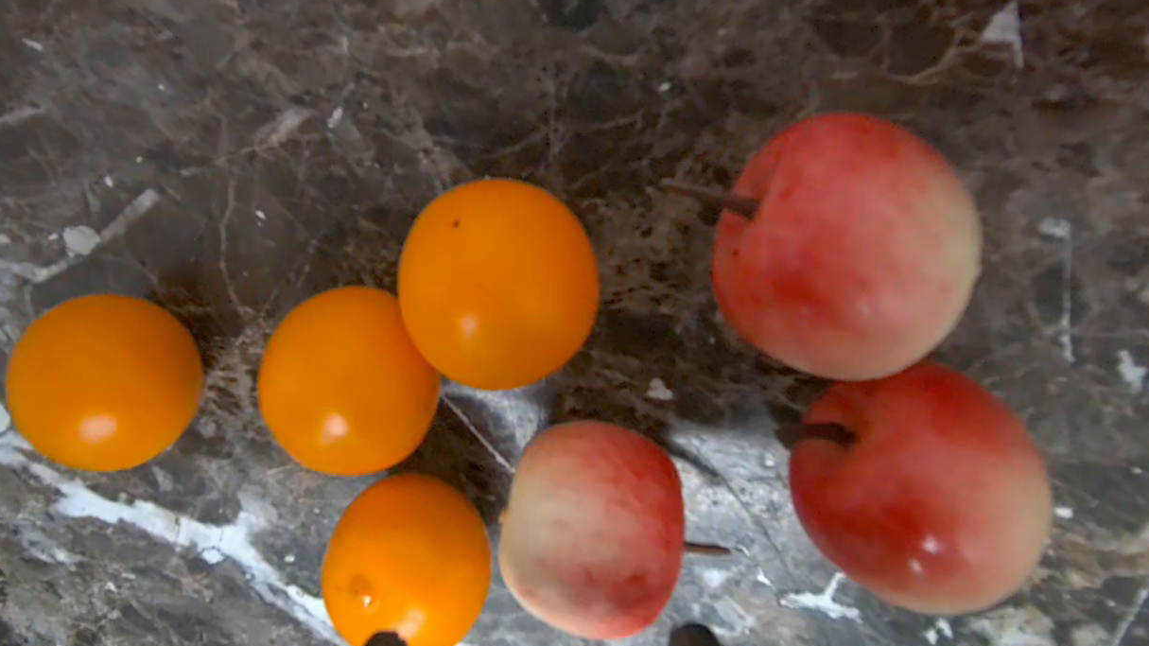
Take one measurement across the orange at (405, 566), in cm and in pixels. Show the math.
True span ≈ 3.1 cm
Endpoints: (329, 543), (488, 591)
Span in pixels = √((488 - 329)² + (591 - 543)²) = 166 px
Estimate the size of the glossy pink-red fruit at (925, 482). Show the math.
True span ≈ 3.3 cm
Endpoints: (855, 580), (990, 393)
Span in pixels = √((990 - 855)² + (580 - 393)²) = 231 px
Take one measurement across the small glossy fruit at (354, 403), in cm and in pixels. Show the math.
True span ≈ 3.1 cm
Endpoints: (299, 305), (389, 466)
Span in pixels = √((389 - 299)² + (466 - 305)²) = 184 px
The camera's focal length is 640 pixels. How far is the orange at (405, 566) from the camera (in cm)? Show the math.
Distance from the camera = focal length × true span / span in pixels = 640 × 3.1 / 166 = 12.0 cm
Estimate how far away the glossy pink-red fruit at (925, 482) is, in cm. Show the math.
Distance from the camera = focal length × true span / span in pixels = 640 × 3.3 / 231 = 9.1 cm
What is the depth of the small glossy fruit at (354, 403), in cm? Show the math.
Distance from the camera = focal length × true span / span in pixels = 640 × 3.1 / 184 = 10.8 cm
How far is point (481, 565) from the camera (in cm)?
12.3
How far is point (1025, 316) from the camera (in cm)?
10.9
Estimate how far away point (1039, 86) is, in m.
0.100
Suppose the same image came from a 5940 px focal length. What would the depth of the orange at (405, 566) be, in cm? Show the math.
Distance from the camera = focal length × true span / span in pixels = 5940 × 3.1 / 166 = 110.9 cm
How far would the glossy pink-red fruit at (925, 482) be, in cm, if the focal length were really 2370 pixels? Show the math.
Distance from the camera = focal length × true span / span in pixels = 2370 × 3.3 / 231 = 33.9 cm
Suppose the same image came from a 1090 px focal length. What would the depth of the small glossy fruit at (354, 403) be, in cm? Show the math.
Distance from the camera = focal length × true span / span in pixels = 1090 × 3.1 / 184 = 18.4 cm
